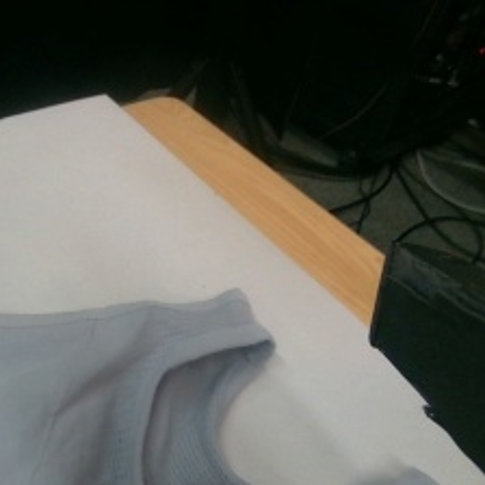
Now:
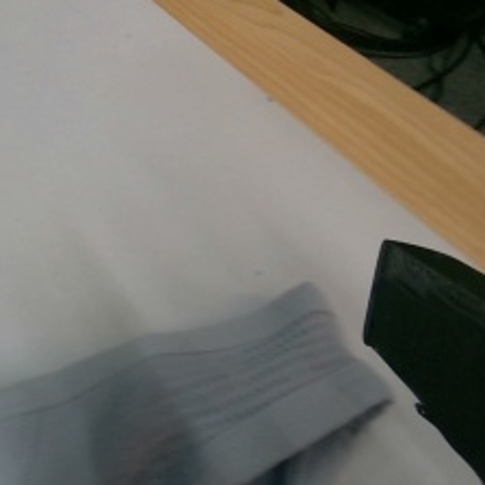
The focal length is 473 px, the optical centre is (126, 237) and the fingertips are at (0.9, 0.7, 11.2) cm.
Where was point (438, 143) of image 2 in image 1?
[318, 230]
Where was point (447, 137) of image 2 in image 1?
[324, 225]
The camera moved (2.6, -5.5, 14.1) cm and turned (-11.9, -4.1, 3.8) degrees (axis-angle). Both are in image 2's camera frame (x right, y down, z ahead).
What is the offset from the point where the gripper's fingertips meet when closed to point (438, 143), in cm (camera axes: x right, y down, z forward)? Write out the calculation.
Same point in image 1: (318, 230)
Lens distortion: small
Corrected for the turn = (318, 230) rotated by (11.9, 4.1, -3.8) degrees = (361, 113)
Parallax in x = 361 - 438 = -77 px
Pixels from centre = 361 - 126 = 235 px
Depth = (focal length * move right - pixels from centre * move ahead) / parallax = (473 * 2.6 - 235 * 14.1) / (-77) = (1229.8 - 3313.5) / (-77) = -2083.7 / (-77) = 27.1 cm
Right of the camera: about 18.1 cm
Down from the camera: about -5.4 cm
From the fingertips = (right, down, depth) - fingertips = (18.1, -5.4, 27.1) - (0.9, 0.7, 11.2) = (17.2, -6.1, 15.9) cm
Would closing now pinch that exact spot? no
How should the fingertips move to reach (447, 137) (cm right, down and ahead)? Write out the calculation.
Same point in image 1: (324, 225)
Lens distortion: small
Corrected for the turn = (324, 225) rotated by (11.9, 4.1, -3.8) degrees = (367, 107)
Parallax in x = 367 - 447 = -80 px
Pixels from centre = 367 - 126 = 241 px
Depth = (focal length * move right - pixels from centre * move ahead) / parallax = (473 * 2.6 - 241 * 14.1) / (-80) = (1229.8 - 3398.1) / (-80) = -2168.3 / (-80) = 27.1 cm
Right of the camera: about 18.6 cm
Down from the camera: about -5.8 cm
From the fingertips = (right, down, depth) - fingertips = (18.6, -5.8, 27.1) - (0.9, 0.7, 11.2) = (17.7, -6.5, 15.9) cm
Would closing now pinch that exact spot? no
